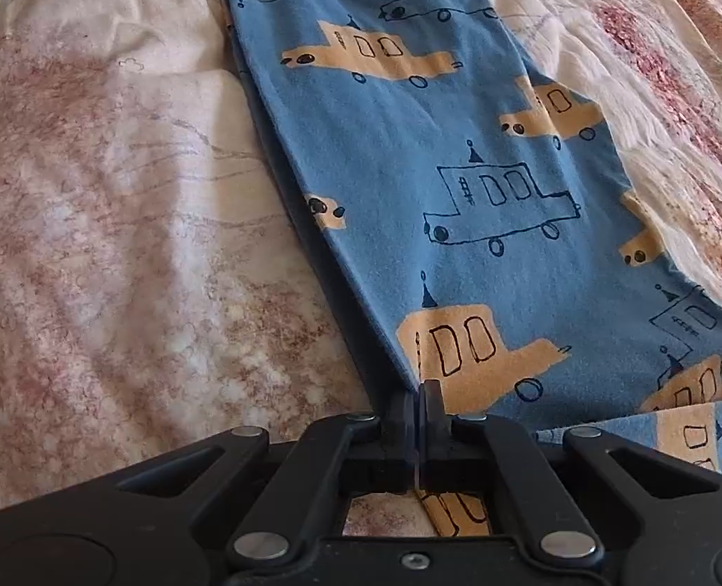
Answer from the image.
Pixel (597, 369) appears at a camera distance of 8 inches.
The pants at (479, 178) appears at a camera distance of 9 inches.
Pixel (256, 41) appears at a camera distance of 9 inches.
Pixel (399, 505) appears at a camera distance of 6 inches.
Pixel (636, 44) appears at a camera distance of 17 inches.
